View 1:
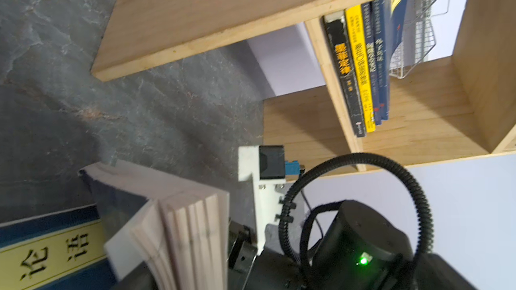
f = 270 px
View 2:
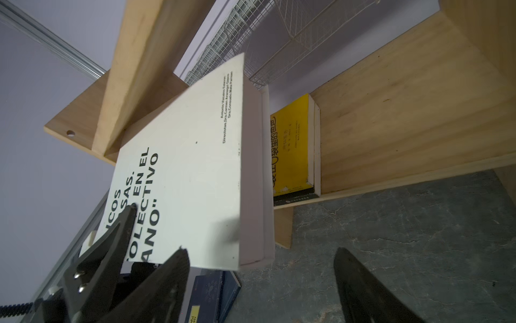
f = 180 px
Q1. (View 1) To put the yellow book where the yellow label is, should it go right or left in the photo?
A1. left

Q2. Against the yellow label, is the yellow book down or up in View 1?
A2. up

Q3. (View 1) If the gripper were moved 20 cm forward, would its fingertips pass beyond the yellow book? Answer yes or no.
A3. yes

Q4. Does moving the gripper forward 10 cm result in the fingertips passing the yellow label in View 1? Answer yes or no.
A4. yes

